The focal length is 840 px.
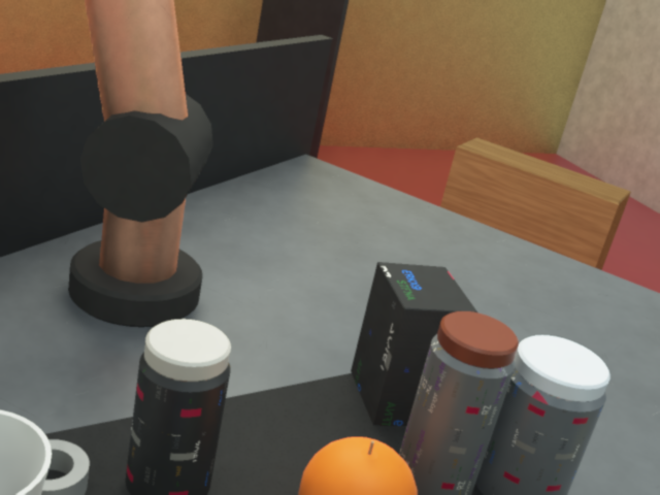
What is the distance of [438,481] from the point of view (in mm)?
632

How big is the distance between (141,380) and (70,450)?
96mm

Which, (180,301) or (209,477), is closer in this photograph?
(209,477)

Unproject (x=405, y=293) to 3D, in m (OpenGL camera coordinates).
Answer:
(0.064, -0.039, -0.704)

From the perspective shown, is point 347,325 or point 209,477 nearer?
point 209,477

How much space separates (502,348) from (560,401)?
0.06m

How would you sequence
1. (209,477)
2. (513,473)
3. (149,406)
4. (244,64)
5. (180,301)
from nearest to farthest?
(149,406)
(209,477)
(513,473)
(180,301)
(244,64)

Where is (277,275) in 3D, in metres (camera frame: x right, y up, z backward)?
(-0.059, -0.032, -0.949)

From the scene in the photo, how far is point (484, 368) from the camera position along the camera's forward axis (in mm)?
595

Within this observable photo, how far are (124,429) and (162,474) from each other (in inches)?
4.08

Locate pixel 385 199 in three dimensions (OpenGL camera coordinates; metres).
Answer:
(0.081, 0.071, -1.235)

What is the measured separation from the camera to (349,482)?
0.55m

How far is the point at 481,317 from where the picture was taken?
63.2cm

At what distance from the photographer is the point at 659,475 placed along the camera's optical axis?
0.75m

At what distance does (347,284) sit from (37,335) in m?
0.35

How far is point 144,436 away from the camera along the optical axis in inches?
22.18

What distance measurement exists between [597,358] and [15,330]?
50.1 centimetres

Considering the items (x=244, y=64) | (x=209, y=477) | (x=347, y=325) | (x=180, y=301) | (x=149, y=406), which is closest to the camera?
(x=149, y=406)

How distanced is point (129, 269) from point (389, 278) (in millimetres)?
253

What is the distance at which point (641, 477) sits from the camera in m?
0.74

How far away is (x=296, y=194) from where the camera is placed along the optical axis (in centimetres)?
118.5

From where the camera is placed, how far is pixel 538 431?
62.1 cm
